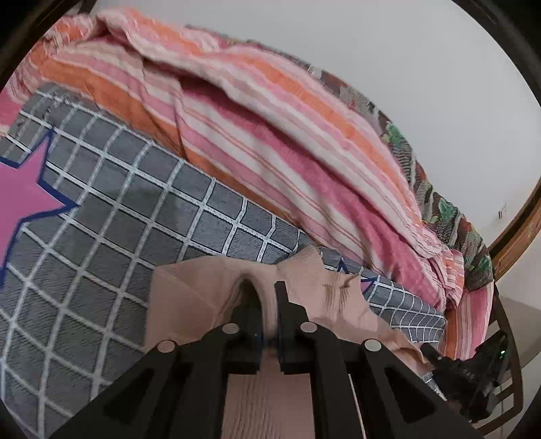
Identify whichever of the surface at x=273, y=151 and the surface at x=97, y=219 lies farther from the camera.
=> The surface at x=273, y=151
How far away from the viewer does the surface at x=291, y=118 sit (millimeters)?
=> ~200 mm
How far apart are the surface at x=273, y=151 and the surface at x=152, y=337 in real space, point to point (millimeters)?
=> ~216 mm
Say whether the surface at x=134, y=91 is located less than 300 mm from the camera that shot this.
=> Yes
